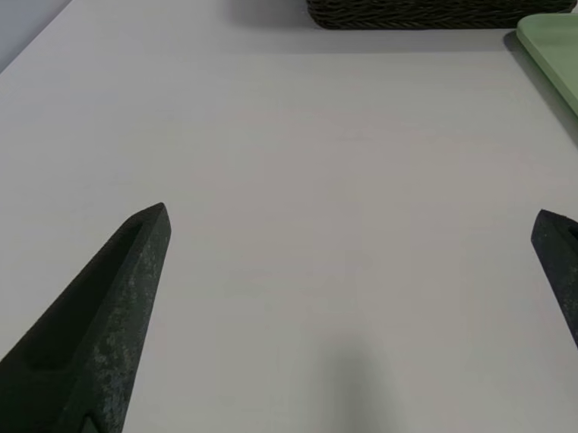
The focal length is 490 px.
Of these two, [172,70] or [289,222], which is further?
[172,70]

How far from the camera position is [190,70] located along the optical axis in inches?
15.57

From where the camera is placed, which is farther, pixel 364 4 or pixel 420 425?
pixel 364 4

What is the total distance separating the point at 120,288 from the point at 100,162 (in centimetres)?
23.6

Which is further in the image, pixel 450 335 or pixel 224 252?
pixel 224 252

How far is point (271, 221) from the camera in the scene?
25.6 cm

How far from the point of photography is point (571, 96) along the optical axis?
32.3cm

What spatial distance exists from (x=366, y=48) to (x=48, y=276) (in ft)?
0.990

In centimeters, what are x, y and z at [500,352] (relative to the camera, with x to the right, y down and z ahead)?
(8.5, 5.5, 19.1)

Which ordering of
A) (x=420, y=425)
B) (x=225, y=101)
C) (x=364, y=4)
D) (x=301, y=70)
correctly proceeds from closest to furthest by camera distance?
(x=420, y=425) → (x=225, y=101) → (x=301, y=70) → (x=364, y=4)

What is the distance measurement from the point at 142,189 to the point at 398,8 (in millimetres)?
282

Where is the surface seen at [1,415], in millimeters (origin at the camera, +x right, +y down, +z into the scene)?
(-38, 27, 66)

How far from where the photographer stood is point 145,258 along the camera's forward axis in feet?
0.336

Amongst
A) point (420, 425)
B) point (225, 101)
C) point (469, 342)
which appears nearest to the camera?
point (420, 425)

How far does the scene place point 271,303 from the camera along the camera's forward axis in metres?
0.217

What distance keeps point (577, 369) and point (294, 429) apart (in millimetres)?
113

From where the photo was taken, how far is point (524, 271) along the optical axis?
222 millimetres

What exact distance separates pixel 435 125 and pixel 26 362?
0.289 meters

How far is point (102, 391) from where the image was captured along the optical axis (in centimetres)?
7.9

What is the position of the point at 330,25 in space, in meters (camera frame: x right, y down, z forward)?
(0.037, -0.171, 0.443)

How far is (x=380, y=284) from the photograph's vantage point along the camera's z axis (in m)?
0.221

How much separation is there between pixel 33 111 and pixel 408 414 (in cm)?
32.5

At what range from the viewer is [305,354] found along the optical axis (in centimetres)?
19.7
